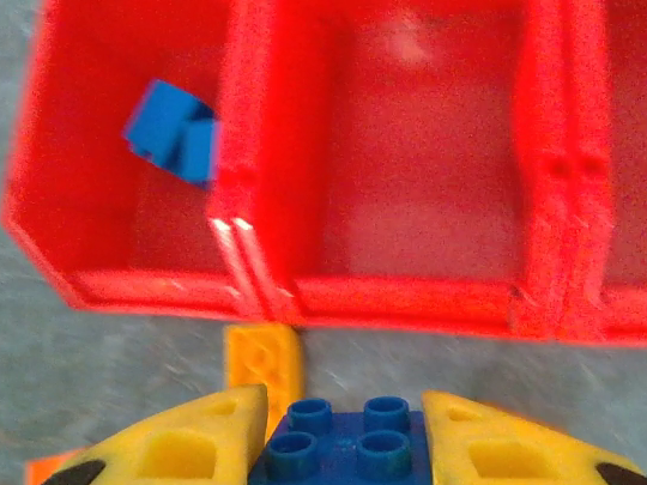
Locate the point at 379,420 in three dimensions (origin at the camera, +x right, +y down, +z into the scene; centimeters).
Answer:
(1.0, 3.2, 8.4)

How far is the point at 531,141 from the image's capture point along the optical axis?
165 mm

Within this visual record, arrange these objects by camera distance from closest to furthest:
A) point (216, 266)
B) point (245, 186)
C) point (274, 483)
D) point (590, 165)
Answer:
point (274, 483) → point (590, 165) → point (245, 186) → point (216, 266)

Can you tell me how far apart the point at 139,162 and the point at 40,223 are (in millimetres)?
75

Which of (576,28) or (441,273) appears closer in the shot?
(576,28)

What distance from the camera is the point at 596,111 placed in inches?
5.67

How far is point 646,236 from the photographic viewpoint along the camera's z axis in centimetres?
20.2

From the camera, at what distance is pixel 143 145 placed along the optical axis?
0.849ft

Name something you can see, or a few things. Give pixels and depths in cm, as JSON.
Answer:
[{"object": "blue four-stud brick", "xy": [344, 467], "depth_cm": 7.6}]

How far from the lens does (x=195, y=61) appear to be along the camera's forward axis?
0.976 ft

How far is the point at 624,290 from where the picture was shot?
0.162 metres

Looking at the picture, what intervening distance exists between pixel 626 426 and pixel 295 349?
0.497ft

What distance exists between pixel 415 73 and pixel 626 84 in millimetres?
103

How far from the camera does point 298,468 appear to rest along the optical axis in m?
0.073

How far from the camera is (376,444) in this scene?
0.077 metres

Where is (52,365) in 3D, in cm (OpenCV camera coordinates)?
(-16.6, 7.6, 29.6)
